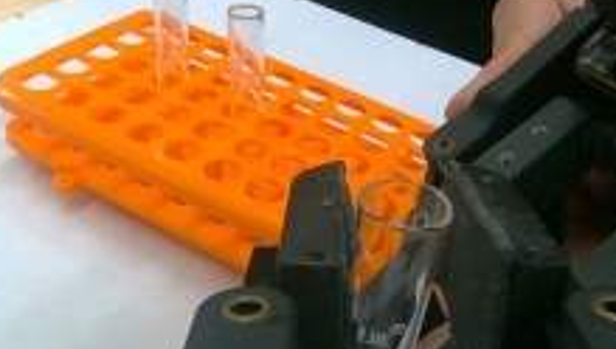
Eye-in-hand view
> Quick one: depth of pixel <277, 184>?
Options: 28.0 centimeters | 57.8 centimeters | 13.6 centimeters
28.0 centimeters
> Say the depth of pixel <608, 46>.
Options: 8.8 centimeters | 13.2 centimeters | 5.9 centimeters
13.2 centimeters
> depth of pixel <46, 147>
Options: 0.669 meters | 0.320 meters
0.320 meters
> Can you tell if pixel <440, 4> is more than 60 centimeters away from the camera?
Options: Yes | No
Yes
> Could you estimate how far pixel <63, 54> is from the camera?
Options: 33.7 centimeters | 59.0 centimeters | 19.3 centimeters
33.7 centimeters
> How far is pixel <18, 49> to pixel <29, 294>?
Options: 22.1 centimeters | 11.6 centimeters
22.1 centimeters
